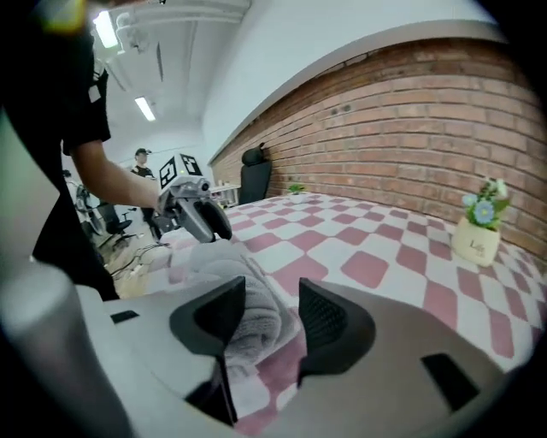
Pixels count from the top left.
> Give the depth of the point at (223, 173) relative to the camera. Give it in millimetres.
2671 mm
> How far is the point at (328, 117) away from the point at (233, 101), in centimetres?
121.0 cm
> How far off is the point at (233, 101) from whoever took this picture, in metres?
1.132 m
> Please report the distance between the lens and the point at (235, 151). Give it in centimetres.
180.5 cm
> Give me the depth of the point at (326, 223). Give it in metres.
0.369 m
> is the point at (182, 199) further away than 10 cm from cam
yep
